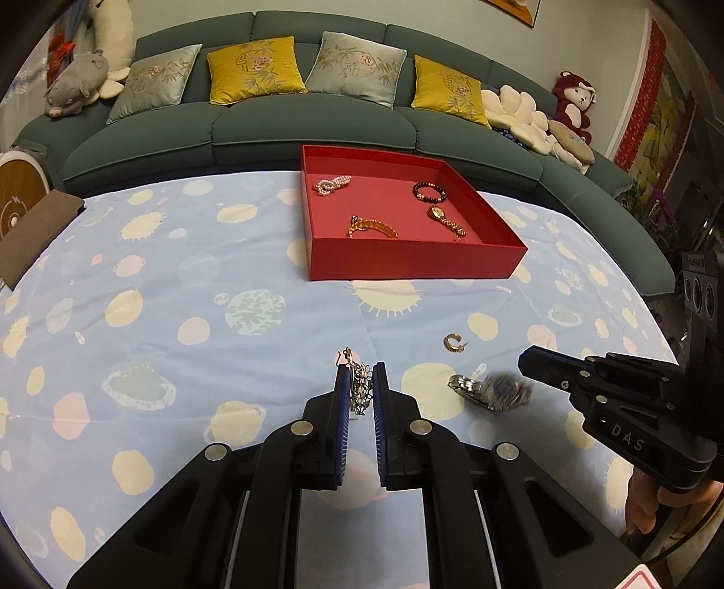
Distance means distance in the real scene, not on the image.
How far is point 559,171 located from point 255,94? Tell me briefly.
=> From point 559,171 to point 255,94 it is 142.0 centimeters.
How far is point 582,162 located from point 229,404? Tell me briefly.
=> From point 582,162 to point 229,404 it is 211.6 centimeters.
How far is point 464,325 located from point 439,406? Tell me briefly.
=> From point 464,325 to point 439,406 it is 8.9 centimeters.
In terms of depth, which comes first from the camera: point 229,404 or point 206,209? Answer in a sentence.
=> Of point 229,404 and point 206,209, the lower depth value goes to point 229,404.
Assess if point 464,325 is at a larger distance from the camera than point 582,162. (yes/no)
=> no
